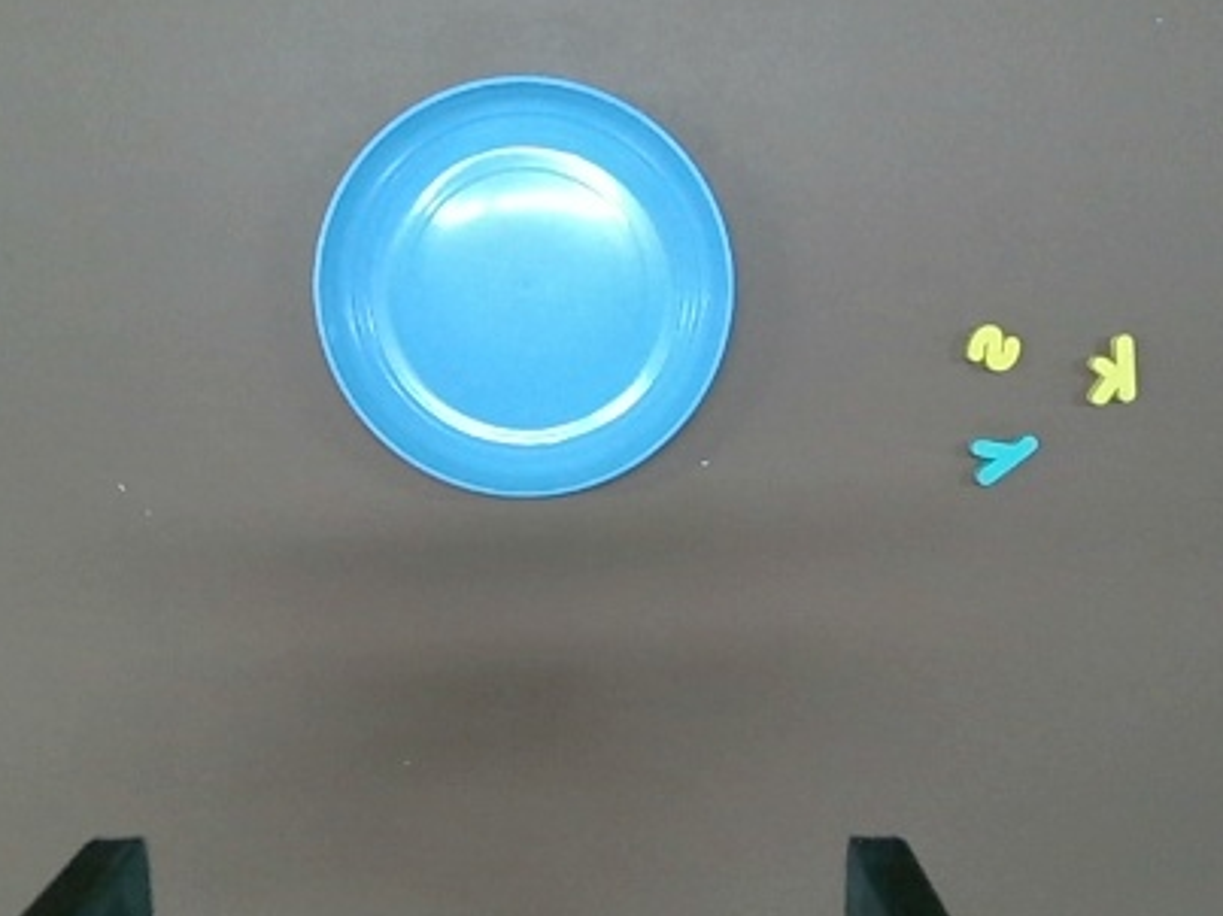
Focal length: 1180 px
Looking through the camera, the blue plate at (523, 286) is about 56.7 cm away.
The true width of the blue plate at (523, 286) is 19.7 cm.
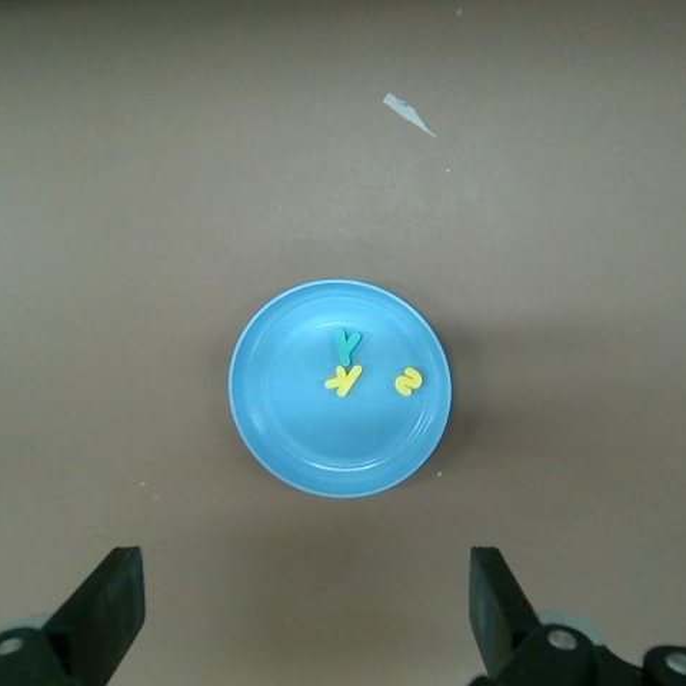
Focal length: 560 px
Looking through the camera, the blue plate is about 50.7 cm away.
